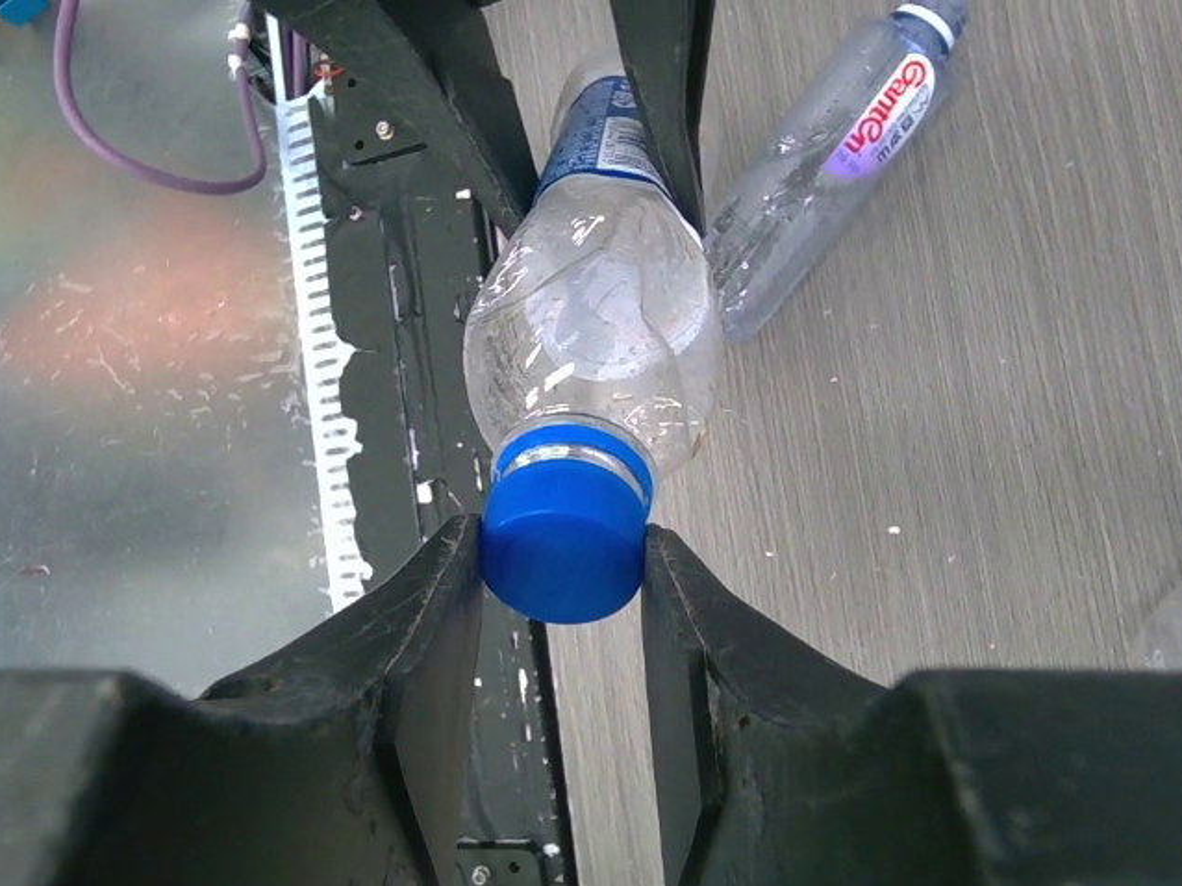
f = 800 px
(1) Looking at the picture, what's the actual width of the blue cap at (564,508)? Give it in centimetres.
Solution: approximately 2.7cm
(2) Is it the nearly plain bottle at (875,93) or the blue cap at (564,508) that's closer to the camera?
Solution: the blue cap
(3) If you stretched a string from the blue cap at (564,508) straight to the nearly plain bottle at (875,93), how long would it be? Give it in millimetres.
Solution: approximately 310mm
